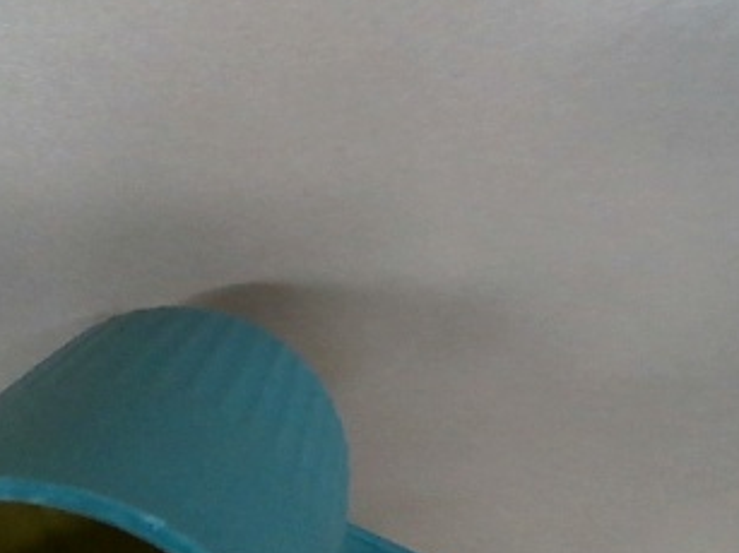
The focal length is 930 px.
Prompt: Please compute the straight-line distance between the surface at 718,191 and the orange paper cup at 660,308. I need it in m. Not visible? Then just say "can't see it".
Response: can't see it

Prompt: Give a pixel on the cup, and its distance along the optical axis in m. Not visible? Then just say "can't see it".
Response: 128,455, 0.131 m

